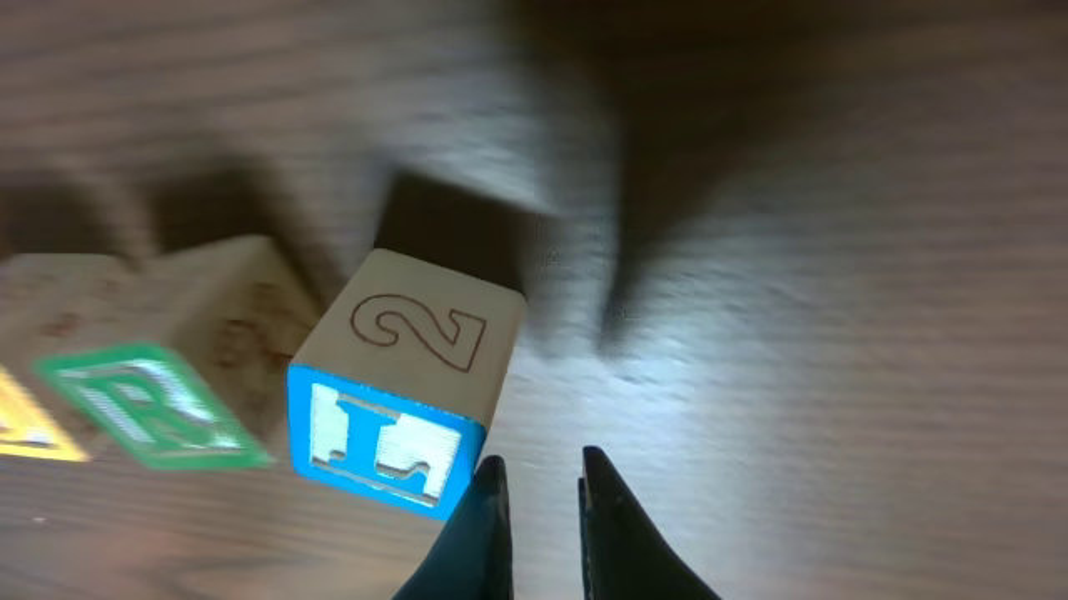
If the cube located at (397, 367) drifted to the left in the image and the pale block located at (57, 285) didn't move, would the two get closer horizontally? Return JSON.

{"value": "yes"}

If the cube located at (397, 367) were pushed directly away from the pale block located at (57, 285), would it move to the left or right in the image? Return JSON.

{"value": "right"}

